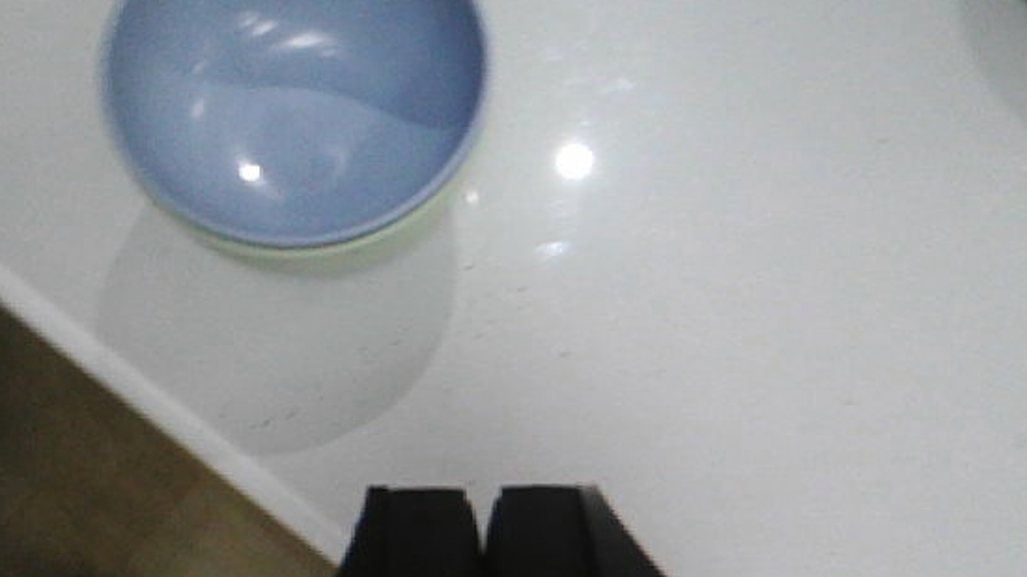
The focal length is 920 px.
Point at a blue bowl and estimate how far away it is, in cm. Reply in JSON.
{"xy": [295, 51], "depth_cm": 37.9}
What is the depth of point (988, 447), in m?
0.35
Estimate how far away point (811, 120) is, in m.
0.41
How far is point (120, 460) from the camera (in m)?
1.13
